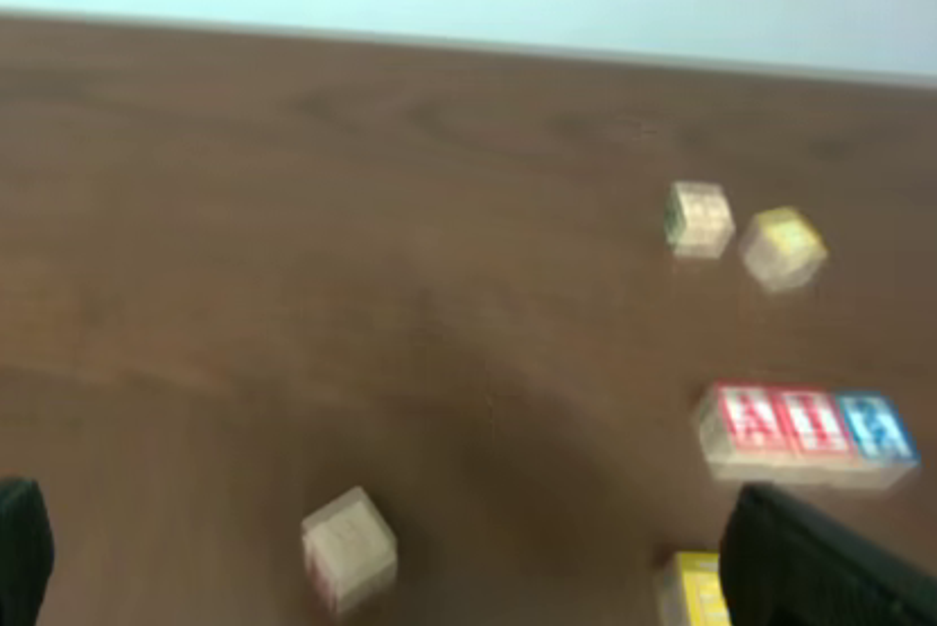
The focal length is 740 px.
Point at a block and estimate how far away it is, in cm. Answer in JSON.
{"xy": [353, 561], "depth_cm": 30.7}
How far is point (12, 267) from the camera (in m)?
0.44
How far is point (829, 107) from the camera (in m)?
0.59
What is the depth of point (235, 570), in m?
0.33
